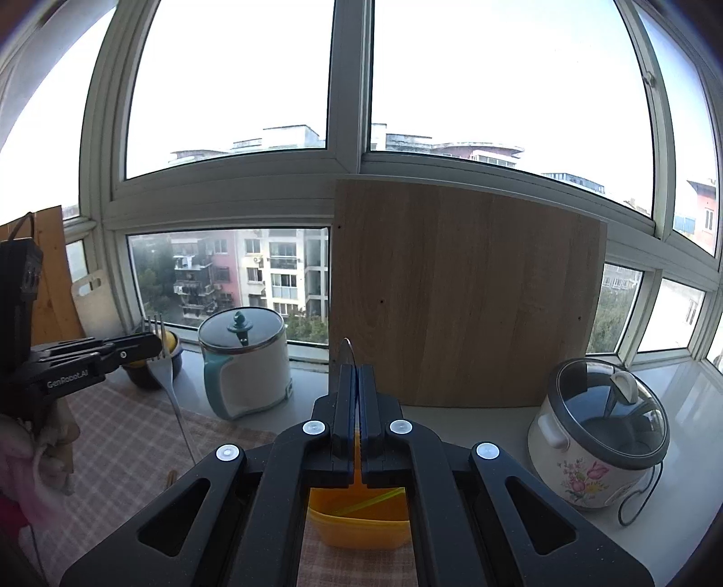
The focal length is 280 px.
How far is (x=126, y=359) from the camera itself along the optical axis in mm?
148

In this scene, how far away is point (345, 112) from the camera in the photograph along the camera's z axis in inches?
16.01

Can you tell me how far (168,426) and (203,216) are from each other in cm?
42.6

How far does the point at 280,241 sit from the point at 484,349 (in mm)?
469

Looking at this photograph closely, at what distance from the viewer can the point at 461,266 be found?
0.44 meters

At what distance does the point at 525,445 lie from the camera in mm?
390

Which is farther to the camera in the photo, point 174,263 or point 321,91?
point 174,263

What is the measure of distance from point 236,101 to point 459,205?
1.650 feet

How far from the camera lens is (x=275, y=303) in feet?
2.10

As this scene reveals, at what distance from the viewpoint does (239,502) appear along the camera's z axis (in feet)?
0.18

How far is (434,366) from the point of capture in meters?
0.49

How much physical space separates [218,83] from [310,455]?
2.288 ft

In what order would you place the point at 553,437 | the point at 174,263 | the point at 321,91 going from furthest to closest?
the point at 174,263, the point at 321,91, the point at 553,437

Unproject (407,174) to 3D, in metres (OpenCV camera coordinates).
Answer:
(0.095, -0.235, 0.477)

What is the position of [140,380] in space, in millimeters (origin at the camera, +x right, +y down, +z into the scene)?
(-470, 173, 452)

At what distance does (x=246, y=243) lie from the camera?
1.928 feet

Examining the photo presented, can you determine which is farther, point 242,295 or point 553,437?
point 242,295

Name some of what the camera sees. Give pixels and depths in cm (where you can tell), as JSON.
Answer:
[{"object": "metal spoon", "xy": [347, 350], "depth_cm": 49.6}, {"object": "fork", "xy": [168, 375]}, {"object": "floral rice cooker", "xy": [597, 443]}, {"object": "container", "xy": [362, 519], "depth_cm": 18.1}]
